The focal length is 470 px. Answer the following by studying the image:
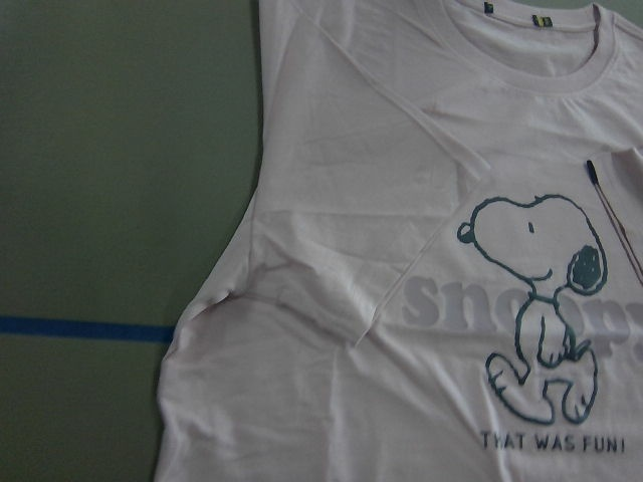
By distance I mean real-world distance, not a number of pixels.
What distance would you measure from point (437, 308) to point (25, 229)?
10.37 inches

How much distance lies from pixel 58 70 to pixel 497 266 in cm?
32.8

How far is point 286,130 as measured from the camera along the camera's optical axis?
32.8 centimetres

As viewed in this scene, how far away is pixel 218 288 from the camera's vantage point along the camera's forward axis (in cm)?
29.0

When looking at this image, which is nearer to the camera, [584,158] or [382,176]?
[382,176]

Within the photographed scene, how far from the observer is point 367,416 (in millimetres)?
290

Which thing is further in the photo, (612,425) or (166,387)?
(612,425)

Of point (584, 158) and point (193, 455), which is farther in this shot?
point (584, 158)

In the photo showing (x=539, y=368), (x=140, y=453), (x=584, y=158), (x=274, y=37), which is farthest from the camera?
(x=584, y=158)

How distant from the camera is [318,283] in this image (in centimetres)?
30.4

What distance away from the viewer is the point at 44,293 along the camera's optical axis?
0.271m

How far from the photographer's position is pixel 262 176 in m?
0.316

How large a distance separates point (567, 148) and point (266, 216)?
0.252 metres

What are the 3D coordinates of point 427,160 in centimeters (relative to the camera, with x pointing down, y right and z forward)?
(-6.2, 7.8, 34.7)

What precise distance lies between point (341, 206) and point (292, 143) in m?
0.056

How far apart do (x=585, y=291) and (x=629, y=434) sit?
0.102 m

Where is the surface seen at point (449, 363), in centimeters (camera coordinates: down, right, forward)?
(7.9, 8.4, 30.9)

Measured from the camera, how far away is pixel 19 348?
26.1 cm

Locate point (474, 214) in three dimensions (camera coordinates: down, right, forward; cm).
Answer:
(-2.2, 11.2, 34.3)

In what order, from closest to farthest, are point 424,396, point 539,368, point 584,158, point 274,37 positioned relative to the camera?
point 424,396 < point 539,368 < point 274,37 < point 584,158

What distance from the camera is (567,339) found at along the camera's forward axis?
329 millimetres

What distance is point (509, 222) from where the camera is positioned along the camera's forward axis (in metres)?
0.348

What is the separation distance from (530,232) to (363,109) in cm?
15.5
